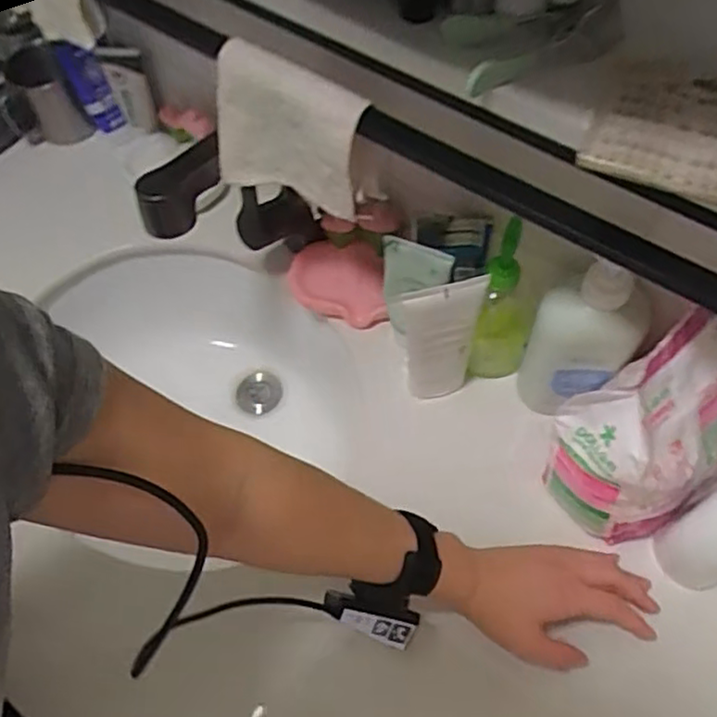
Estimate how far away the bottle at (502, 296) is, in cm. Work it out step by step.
Edges: (519, 217), (488, 378)
True span ≈ 15.2 cm
Span in the image = √((519 − 488)² + (378 − 217)²) = 164 px
Focal length ≈ 670 px
Depth = focal length × true span / span in the image = 670 × 15.2 / 164 = 62.1 cm
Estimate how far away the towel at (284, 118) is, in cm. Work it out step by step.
Edges: (228, 40), (353, 221)
True span ≈ 17.2 cm
Span in the image = √((353 − 228)² + (221 − 40)²) = 220 px
Depth = focal length × true span / span in the image = 670 × 17.2 / 220 = 52.4 cm
